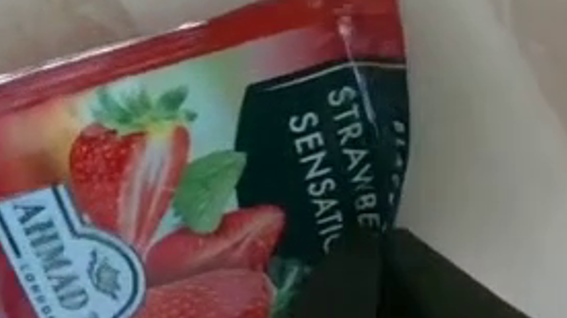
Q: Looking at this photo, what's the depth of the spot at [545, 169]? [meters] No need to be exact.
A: approximately 0.10 meters
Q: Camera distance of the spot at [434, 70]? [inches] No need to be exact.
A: approximately 4 inches
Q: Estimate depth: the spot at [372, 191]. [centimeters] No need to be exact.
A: approximately 10 centimeters
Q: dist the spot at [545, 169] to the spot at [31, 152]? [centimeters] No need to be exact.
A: approximately 8 centimeters
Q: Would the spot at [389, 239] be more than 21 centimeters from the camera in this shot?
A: no
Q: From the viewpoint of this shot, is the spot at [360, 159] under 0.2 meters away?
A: yes
